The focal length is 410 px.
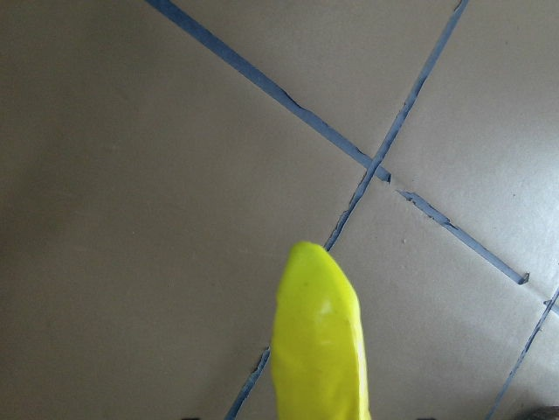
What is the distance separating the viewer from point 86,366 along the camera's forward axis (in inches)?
11.79

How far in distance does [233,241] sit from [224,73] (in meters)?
0.129

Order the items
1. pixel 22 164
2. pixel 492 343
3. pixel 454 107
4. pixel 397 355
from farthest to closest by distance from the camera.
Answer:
pixel 492 343
pixel 397 355
pixel 454 107
pixel 22 164

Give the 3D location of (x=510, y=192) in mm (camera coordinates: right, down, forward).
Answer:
(267, -23, 470)

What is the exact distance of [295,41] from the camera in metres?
0.311

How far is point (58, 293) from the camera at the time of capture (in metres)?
0.279

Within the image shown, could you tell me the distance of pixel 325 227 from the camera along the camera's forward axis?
0.365 metres

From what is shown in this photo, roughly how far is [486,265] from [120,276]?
0.408m

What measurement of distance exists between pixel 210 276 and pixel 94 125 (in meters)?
0.141

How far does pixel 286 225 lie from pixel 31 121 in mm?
197

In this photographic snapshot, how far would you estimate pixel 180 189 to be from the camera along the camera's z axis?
0.981 ft

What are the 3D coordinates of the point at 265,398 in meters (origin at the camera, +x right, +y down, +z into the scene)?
(-0.014, 0.175, 0.382)

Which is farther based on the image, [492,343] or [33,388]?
[492,343]

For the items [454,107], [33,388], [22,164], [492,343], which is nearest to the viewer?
[22,164]

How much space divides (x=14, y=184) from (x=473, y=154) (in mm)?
411

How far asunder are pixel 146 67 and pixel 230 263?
0.521ft

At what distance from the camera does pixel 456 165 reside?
1.379ft

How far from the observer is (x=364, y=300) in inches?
16.08

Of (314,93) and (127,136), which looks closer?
(127,136)

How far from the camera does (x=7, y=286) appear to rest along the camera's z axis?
264mm

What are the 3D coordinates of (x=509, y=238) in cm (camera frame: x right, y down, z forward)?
(27.8, 3.1, 49.1)

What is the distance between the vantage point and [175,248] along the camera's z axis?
0.308 meters
